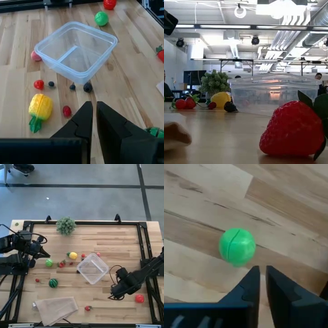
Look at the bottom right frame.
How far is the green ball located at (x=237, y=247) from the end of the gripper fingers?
3.0 inches
